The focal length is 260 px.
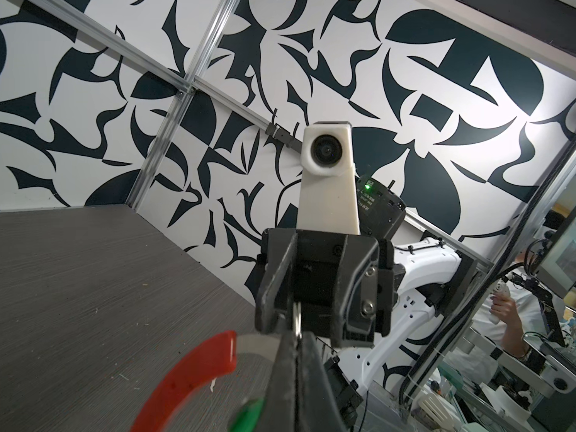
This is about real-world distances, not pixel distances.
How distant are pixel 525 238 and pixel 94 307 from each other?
960 mm

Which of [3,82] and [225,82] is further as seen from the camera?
[225,82]

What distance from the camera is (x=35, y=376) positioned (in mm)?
368

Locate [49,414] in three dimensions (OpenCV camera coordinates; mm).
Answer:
(-295, 228, 344)

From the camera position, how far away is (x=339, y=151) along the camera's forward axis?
180 millimetres

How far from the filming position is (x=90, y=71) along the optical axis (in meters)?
0.592

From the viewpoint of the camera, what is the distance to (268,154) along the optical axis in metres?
0.807

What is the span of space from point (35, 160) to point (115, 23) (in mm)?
343

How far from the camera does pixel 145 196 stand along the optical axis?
92.0cm

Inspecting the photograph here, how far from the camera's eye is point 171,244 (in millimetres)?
813

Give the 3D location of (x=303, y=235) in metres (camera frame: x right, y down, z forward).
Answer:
(0.012, 0.013, 0.187)

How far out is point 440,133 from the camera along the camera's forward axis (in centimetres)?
68.8

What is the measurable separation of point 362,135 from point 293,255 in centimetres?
64.6

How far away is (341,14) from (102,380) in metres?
0.948

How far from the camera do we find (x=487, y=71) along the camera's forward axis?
65.1 cm

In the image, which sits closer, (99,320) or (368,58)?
(99,320)

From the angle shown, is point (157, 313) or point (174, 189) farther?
point (174, 189)

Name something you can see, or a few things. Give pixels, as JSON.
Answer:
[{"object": "keyring", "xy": [192, 369]}]
